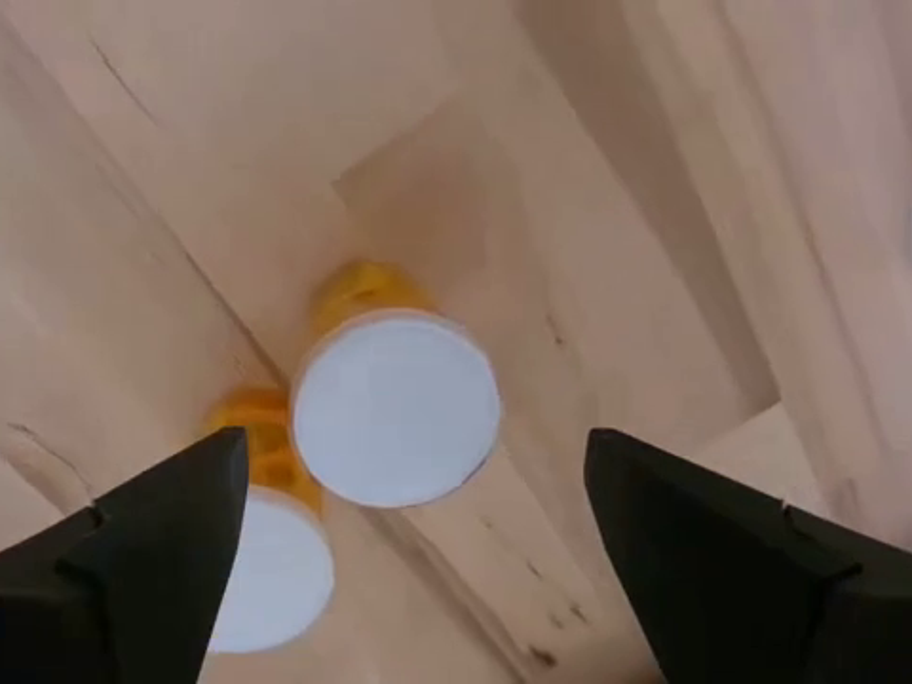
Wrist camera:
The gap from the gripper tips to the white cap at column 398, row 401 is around 0.022 meters.
